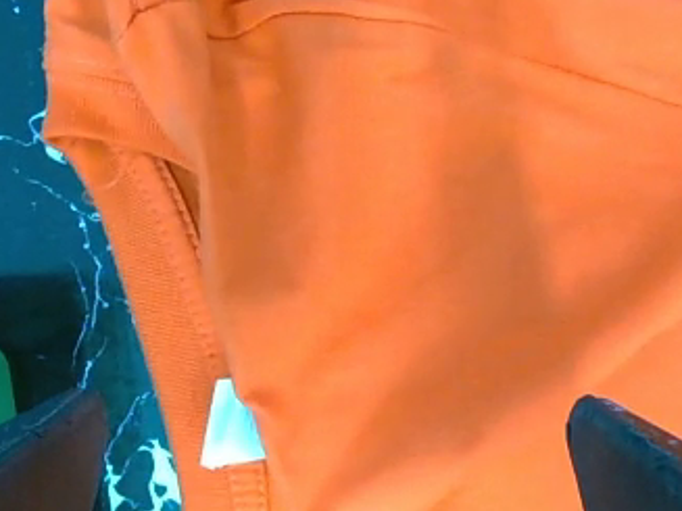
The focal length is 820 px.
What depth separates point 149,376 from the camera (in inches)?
9.85

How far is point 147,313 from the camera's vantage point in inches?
9.49

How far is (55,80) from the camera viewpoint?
9.04 inches

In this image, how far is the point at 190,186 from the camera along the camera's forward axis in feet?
0.774

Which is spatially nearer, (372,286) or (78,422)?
(78,422)

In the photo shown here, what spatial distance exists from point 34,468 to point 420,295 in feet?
0.415

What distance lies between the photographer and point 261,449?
22.8 cm

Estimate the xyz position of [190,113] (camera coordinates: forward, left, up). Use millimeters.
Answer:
(209, 38, 36)

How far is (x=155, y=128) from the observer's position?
22.8 centimetres

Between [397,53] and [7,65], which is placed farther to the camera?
[7,65]

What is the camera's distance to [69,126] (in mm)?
228

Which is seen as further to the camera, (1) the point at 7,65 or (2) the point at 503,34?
(1) the point at 7,65

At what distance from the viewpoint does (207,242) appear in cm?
21.6

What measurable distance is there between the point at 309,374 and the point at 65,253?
0.283 ft

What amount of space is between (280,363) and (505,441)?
6.4 centimetres

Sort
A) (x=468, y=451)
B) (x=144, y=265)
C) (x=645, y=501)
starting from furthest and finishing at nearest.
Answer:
1. (x=144, y=265)
2. (x=468, y=451)
3. (x=645, y=501)

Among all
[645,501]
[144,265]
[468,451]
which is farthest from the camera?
[144,265]

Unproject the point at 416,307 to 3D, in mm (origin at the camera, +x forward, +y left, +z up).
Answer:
(221, -20, -14)

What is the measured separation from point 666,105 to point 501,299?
6.5 centimetres

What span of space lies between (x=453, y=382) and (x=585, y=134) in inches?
2.88

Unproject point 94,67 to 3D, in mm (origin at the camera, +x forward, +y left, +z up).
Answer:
(228, 68, 51)

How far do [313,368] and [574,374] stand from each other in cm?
6.9

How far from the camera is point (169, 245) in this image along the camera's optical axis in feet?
0.781
